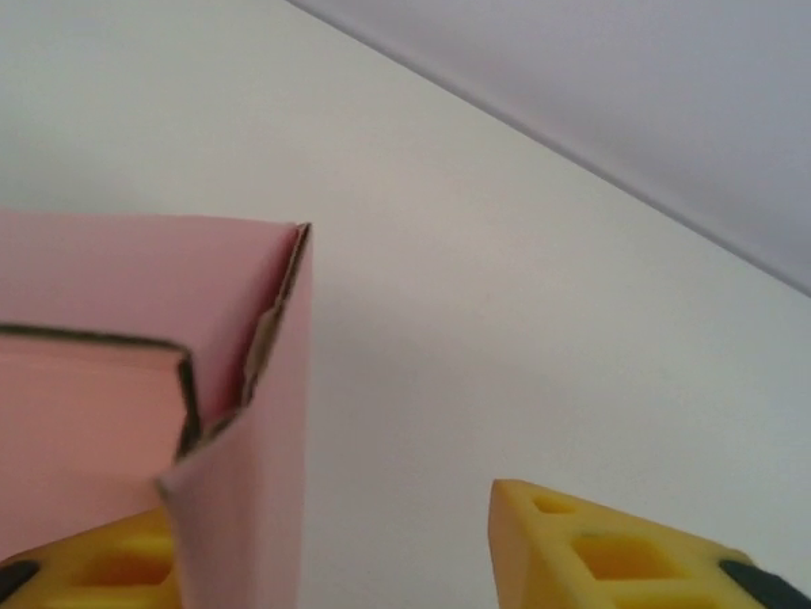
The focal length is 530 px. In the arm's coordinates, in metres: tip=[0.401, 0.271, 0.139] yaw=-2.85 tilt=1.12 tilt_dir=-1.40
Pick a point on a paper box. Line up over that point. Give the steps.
Paper box: at (65, 286)
Going straight down, the gripper lands at: (302, 601)
Error right in the image ≈ -0.127 m
Error up in the image ≈ 0.135 m
Image right, in the arm's axes = (cos(yaw), sin(yaw)) = (cos(-2.85), sin(-2.85)) = (-0.958, -0.287)
Image up, in the arm's axes = (-sin(yaw), cos(yaw)) = (0.287, -0.958)
Move = error right * image right + error up * image up = -0.127 * (-0.958, -0.287) + 0.135 * (0.287, -0.958) = (0.160, -0.093) m
Goal = tip + move = (0.401, 0.271) + (0.160, -0.093) = (0.561, 0.178) m
Distance to move = sqrt(0.160^2 + (-0.093)^2) = 0.185 m
Lined up before moving (within 0.02 m)? 0.185 >= 0.02, so no
